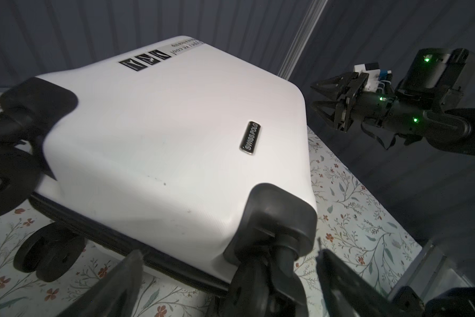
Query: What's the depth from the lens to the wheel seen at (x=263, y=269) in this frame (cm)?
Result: 13.1
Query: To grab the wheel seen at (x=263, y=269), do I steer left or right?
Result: right
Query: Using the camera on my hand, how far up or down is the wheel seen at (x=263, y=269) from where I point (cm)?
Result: down 3.9
